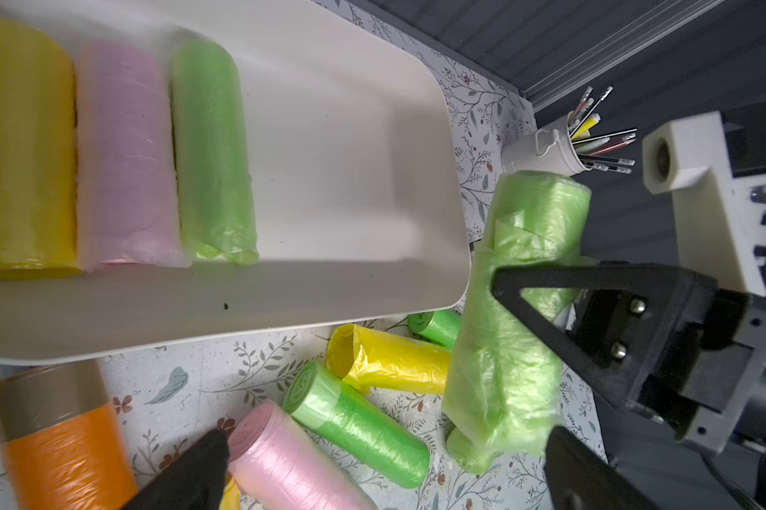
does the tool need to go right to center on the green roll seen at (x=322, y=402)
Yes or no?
No.

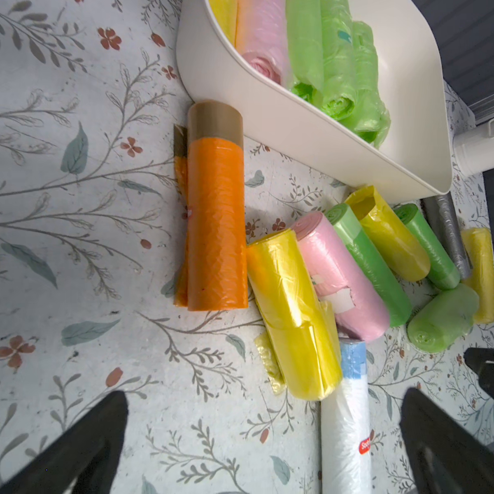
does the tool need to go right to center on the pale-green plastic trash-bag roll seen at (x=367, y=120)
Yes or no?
Yes.

